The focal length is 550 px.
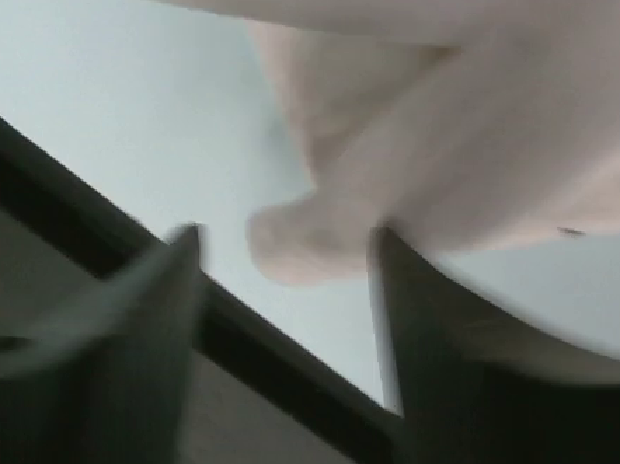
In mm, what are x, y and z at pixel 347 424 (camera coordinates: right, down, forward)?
(15, 81, 232)

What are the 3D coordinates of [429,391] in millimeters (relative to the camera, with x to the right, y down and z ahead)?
(20, 26, 90)

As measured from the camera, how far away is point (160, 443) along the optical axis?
103 mm

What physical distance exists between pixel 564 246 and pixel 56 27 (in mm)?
180

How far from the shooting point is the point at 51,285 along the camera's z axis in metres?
0.228

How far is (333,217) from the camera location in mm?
155

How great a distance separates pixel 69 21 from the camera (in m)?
0.174

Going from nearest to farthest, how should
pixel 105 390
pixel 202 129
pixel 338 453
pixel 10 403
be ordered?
pixel 10 403 < pixel 105 390 < pixel 202 129 < pixel 338 453

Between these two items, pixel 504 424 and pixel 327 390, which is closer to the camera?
pixel 504 424

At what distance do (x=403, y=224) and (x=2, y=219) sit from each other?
0.166 metres

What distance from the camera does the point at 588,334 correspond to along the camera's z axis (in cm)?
19.0

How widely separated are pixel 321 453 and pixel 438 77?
173 millimetres

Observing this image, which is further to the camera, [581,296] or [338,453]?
[338,453]

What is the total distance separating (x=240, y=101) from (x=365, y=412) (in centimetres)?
13.5

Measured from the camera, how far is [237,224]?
7.77 inches

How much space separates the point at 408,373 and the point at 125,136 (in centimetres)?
13.4

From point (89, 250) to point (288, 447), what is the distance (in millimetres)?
122

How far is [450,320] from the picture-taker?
0.286 ft

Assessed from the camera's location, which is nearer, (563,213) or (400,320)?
(400,320)

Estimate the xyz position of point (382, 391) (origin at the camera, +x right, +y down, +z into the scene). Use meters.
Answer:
(0.029, 0.064, 0.220)

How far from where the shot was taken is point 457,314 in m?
0.089

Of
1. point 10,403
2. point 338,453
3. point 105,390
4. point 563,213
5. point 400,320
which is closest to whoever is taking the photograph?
point 10,403

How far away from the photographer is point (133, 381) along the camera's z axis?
88 mm
